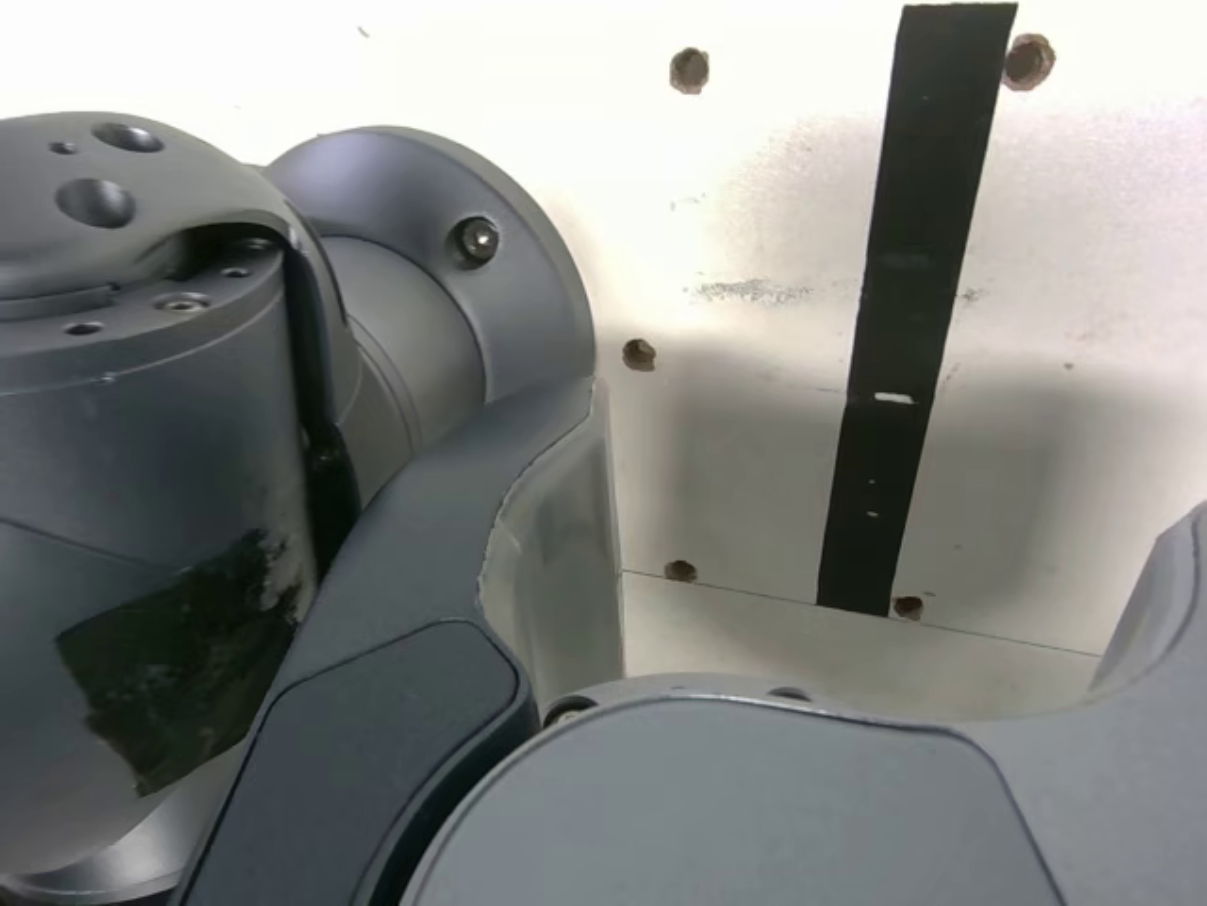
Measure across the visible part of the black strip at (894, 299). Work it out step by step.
Real size ≈ 2.0 cm
Endpoints: (862, 293), (951, 311)
Size in pixels = √((951 − 862)² + (311 − 293)²) = 91 px
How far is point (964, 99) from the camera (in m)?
0.143
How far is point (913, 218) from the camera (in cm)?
15.6
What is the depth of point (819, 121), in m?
0.152
